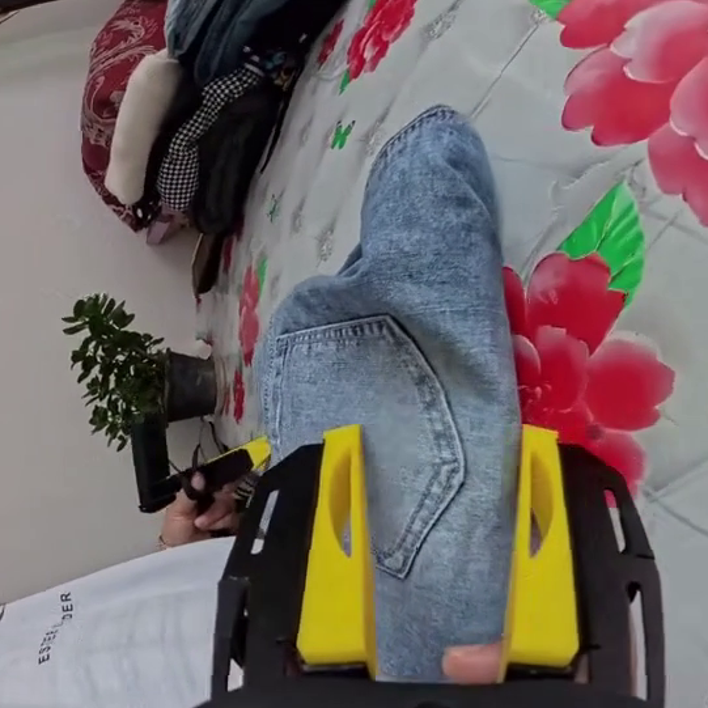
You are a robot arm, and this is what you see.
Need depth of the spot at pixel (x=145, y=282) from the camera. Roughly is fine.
about 1.69 m
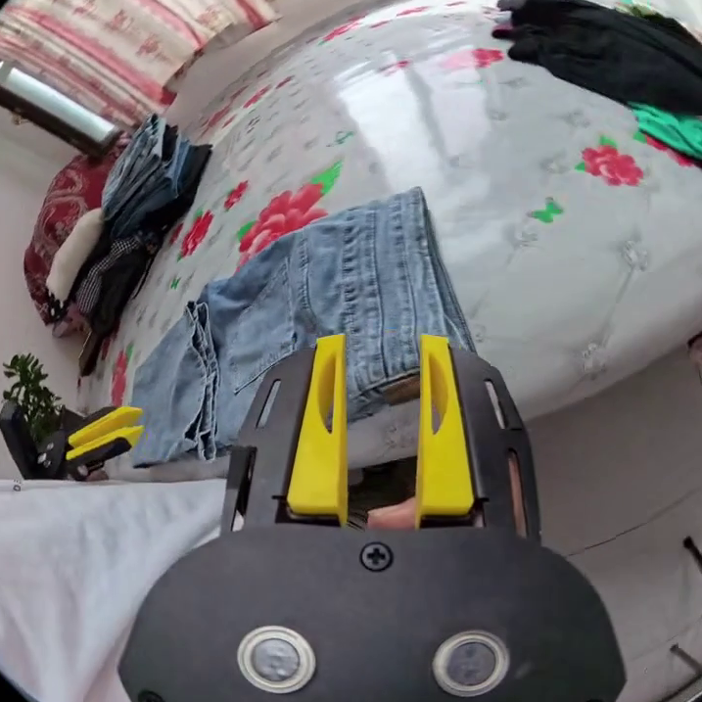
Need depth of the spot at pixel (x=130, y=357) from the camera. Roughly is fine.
about 0.78 m
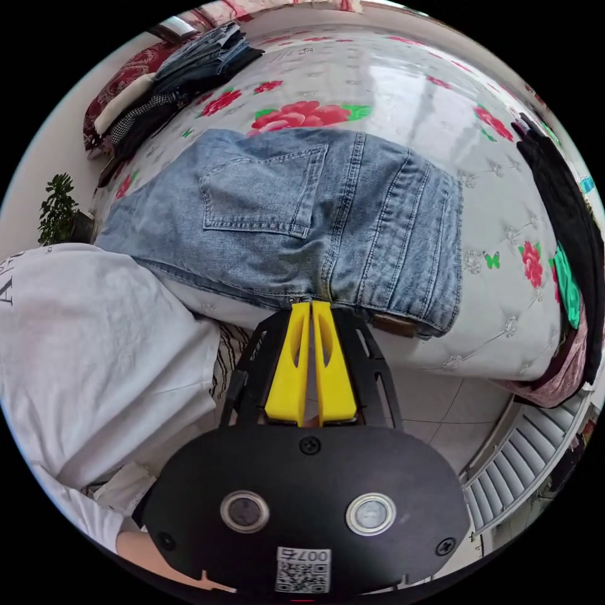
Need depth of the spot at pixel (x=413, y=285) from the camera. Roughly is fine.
about 0.16 m
